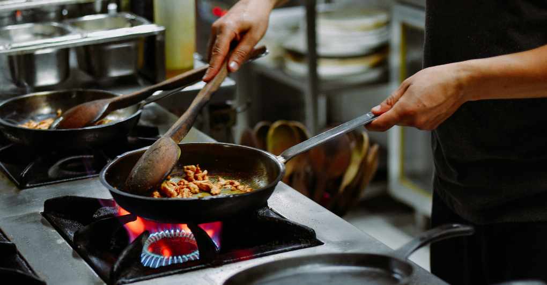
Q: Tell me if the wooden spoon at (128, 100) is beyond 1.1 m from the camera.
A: yep
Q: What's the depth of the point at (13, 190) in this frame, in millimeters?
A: 1855 mm
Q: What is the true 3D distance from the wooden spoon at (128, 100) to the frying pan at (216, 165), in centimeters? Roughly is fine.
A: 27 cm
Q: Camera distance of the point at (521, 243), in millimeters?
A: 1944 mm
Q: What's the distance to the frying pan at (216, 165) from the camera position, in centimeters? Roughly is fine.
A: 182 cm
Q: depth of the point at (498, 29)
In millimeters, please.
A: 1881 mm
